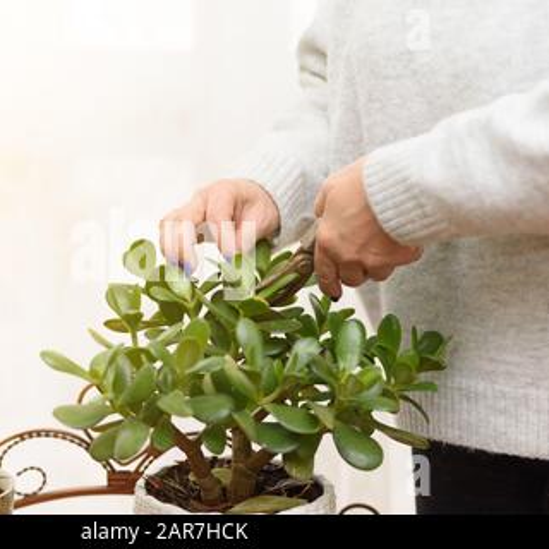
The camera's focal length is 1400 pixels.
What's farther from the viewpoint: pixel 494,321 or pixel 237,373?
Pixel 494,321.
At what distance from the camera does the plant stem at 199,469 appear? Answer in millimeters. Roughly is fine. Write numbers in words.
One thousand one hundred twenty-five millimetres.
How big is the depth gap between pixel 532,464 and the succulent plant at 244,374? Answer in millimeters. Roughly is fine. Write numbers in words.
One hundred eighty-one millimetres.
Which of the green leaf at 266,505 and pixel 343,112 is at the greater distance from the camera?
Pixel 343,112.
